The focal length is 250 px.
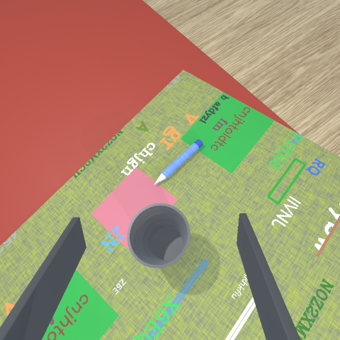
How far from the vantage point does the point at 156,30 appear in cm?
54.3

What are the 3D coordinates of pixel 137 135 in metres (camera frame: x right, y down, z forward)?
(-0.056, -0.060, 0.433)

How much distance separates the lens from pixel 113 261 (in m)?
0.351

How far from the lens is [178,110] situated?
17.55 inches

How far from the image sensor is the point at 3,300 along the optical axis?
34.8 cm

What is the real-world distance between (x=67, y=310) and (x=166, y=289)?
13.1 cm

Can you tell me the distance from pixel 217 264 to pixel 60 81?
453mm

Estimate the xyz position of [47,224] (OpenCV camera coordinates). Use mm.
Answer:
(-185, 83, 386)

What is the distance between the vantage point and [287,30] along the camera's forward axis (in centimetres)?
145.8

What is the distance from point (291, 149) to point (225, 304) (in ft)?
0.819

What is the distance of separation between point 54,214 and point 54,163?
0.093m

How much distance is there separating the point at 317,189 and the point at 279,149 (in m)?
0.083

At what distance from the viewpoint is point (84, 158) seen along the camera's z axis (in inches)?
16.91

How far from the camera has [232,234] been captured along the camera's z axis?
345mm

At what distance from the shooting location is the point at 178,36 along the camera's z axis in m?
0.527

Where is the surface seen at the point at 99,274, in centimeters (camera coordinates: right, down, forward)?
(-9.6, 14.3, 34.6)

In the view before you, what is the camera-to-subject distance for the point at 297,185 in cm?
36.3
